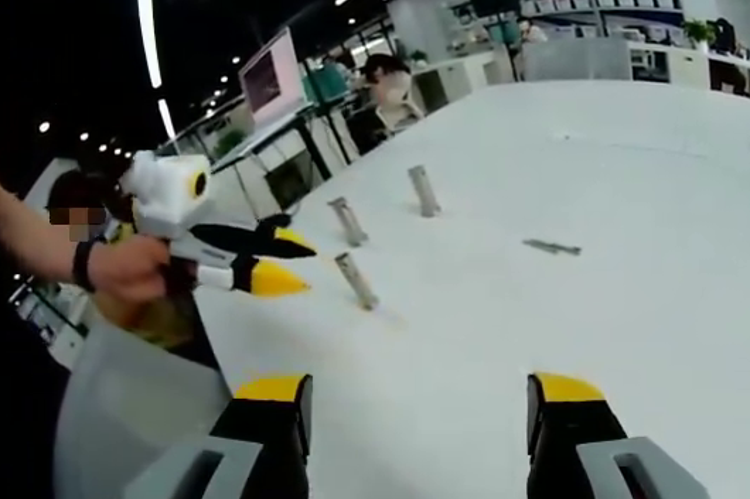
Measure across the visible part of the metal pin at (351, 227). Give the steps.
Real size ~ 6.7 cm
Opposite edges: (337, 198), (360, 244)
Apparent size = sqrt((360 - 337)**2 + (244 - 198)**2) = 51 px
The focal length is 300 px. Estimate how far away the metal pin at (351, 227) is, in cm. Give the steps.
Depth = focal length * real size / apparent size = 300 * 6.7 / 51 = 39.4 cm
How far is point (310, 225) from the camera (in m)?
0.501
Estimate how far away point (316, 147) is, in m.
0.958
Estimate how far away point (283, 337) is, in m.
0.291
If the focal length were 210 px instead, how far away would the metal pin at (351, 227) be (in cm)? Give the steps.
Depth = focal length * real size / apparent size = 210 * 6.7 / 51 = 27.6 cm
